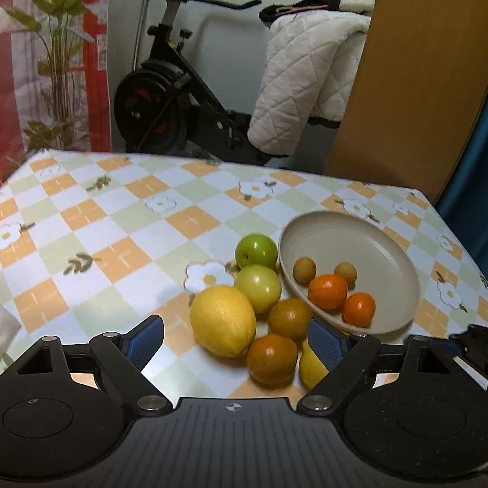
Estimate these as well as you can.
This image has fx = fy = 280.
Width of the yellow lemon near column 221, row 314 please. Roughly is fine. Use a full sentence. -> The physical width of the yellow lemon near column 221, row 314 comes out to 5cm.
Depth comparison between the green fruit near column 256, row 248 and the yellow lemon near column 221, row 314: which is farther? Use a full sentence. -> Of the pair the green fruit near column 256, row 248 and the yellow lemon near column 221, row 314, the one farther out is the green fruit.
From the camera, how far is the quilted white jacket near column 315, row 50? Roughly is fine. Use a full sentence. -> The distance from the camera to the quilted white jacket near column 315, row 50 is 60cm.
